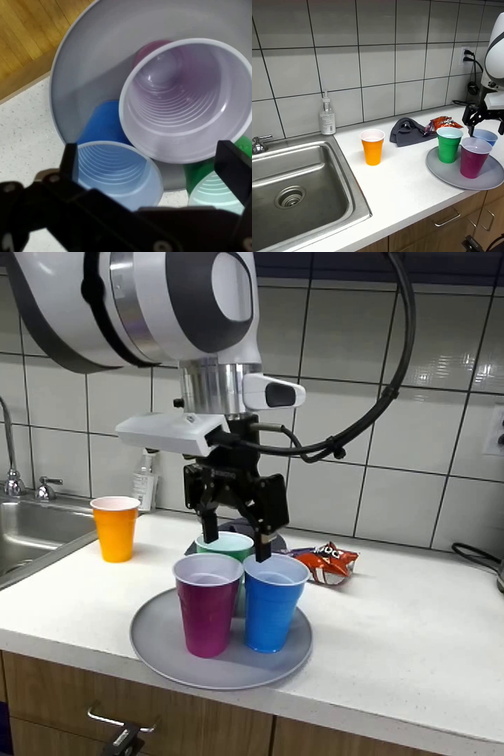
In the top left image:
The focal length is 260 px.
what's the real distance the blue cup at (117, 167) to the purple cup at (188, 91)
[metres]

0.110 metres.

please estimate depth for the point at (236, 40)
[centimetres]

27.8 centimetres.

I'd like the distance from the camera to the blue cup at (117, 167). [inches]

11.1 inches.

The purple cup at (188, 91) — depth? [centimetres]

27.1 centimetres.

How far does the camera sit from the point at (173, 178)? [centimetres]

36.0 centimetres.

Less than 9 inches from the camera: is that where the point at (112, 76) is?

No.

